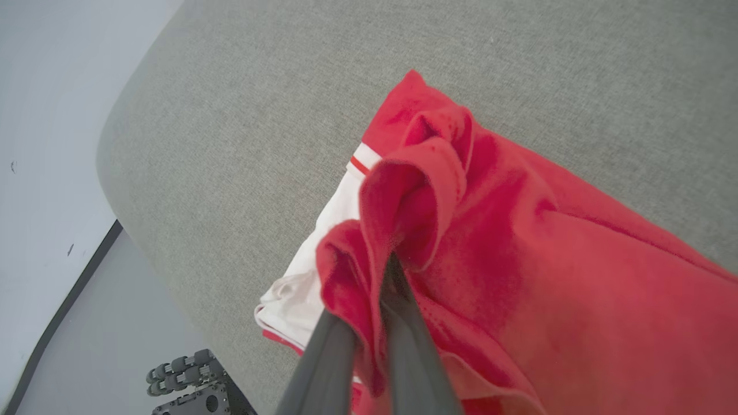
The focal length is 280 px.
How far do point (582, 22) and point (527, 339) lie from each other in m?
0.189

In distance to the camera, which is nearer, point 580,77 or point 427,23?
point 580,77

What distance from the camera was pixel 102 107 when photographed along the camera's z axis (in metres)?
0.672

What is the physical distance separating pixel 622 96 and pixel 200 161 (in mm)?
307

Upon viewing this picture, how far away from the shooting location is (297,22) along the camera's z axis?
0.824ft

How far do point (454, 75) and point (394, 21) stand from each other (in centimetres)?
7.4

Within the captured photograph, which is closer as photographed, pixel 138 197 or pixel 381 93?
pixel 381 93

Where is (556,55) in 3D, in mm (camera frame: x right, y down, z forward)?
(114, -93, 167)

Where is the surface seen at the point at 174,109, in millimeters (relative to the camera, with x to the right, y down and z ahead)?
(-197, -101, 286)

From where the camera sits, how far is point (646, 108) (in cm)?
14.4

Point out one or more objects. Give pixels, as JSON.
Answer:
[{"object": "garment", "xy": [548, 289]}]

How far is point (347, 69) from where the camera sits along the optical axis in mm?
214

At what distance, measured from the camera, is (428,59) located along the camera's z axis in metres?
0.193

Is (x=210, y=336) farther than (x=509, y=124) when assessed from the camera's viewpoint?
Yes

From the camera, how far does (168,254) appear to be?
257mm

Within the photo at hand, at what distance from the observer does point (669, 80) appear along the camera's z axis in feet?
0.474

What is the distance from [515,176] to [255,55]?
0.247 metres

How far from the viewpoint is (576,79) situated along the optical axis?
6.26 inches
